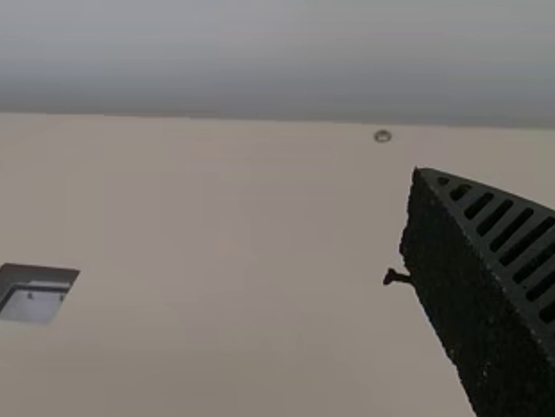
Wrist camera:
Operator: distance pixel (x=305, y=331) and pixel (x=165, y=292)
[1] 16.8 cm
[2] 49.7 cm
[3] 9.8 cm
[4] 28.9 cm
Robot: 3
Operator: For this image, determine the depth of pixel (x=305, y=331).
[1] 444.0 cm
[2] 42.5 cm
[3] 92.9 cm
[4] 203.1 cm
Robot: 2
Operator: Which lies at a shorter distance from the camera: pixel (x=527, y=154) or pixel (x=165, y=292)?
[1] pixel (x=527, y=154)
[2] pixel (x=165, y=292)
Robot: 2
Operator: Please report the distance between the lens and pixel (x=358, y=33).
[1] 30.8 cm
[2] 59.4 cm
Robot: 2
Operator: Please compute the straight-line distance between pixel (x=527, y=154) and pixel (x=151, y=233).
[1] 28.6 cm
[2] 15.8 cm
Robot: 1
Operator: I'd like the distance from the camera to pixel (x=27, y=226).
[1] 85.2 cm
[2] 19.6 cm
[3] 32.0 cm
[4] 52.2 cm
Robot: 4
Operator: Say the depth of pixel (x=151, y=233).
[1] 31.3 cm
[2] 19.4 cm
[3] 12.0 cm
[4] 50.5 cm
Robot: 4
